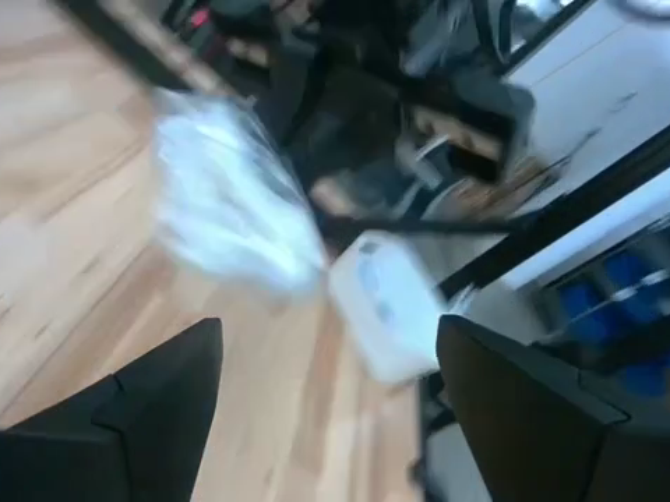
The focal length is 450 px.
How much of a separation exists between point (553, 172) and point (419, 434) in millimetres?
4352

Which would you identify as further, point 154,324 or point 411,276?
point 411,276

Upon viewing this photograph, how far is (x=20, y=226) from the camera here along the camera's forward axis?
1.129 ft

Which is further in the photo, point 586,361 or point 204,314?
point 586,361

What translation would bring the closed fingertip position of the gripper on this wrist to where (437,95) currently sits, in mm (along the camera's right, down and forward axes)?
(45, -90, 97)

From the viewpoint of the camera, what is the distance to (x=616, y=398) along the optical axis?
6.9 cm

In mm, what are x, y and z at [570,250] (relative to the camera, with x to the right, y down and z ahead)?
(2236, -6, 4523)

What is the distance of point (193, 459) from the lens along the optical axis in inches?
3.24

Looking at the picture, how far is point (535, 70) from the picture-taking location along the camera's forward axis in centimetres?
398.2

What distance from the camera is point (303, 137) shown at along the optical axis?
22.5cm

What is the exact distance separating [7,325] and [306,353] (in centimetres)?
30.2

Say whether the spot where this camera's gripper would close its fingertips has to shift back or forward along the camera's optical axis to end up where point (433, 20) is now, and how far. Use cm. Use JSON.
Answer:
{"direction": "forward", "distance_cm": 12.0}

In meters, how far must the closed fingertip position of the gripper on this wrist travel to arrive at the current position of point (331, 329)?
0.480

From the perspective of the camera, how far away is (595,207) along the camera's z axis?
635mm

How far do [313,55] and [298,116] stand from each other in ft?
0.101

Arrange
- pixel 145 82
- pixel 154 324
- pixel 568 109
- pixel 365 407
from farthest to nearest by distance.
1. pixel 568 109
2. pixel 145 82
3. pixel 365 407
4. pixel 154 324

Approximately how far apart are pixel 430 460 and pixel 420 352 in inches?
5.37

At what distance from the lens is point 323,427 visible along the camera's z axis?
1.529ft

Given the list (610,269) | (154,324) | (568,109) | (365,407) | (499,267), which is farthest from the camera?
(610,269)

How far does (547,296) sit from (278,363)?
474.9 cm

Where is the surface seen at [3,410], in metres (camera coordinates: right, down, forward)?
(-0.207, 0.100, 0.262)

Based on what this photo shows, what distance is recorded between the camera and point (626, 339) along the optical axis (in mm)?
701

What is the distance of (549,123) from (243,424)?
14.590 feet

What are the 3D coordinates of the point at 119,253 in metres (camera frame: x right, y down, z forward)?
(-0.200, 0.002, 0.403)

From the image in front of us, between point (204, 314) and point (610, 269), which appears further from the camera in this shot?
point (610, 269)

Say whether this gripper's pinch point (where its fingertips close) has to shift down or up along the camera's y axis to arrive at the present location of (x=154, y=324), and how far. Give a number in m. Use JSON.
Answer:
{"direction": "down", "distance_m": 0.044}

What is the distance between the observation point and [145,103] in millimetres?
585
